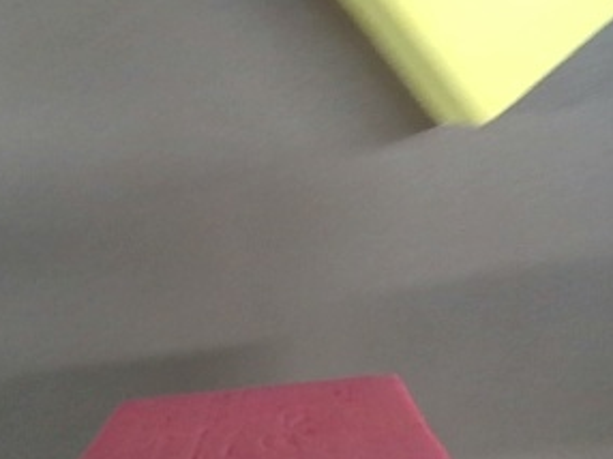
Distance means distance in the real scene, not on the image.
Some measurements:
Input: Please estimate how far the spot at (x=391, y=170) lies from the spot at (x=256, y=331).
Output: approximately 67 mm
Input: Estimate how far from the lens the spot at (x=82, y=406) is.
Output: approximately 269 mm
Input: Camera distance of the spot at (x=140, y=267)?
Output: approximately 264 mm
Input: From where this photo was taken, how far away is the spot at (x=256, y=331)?
Output: approximately 267 mm
Input: dist the spot at (x=256, y=129) to the spot at (x=140, y=267)?
Output: approximately 56 mm
Input: Looking at this photo, what's the depth of the spot at (x=337, y=206)?
Output: approximately 262 mm
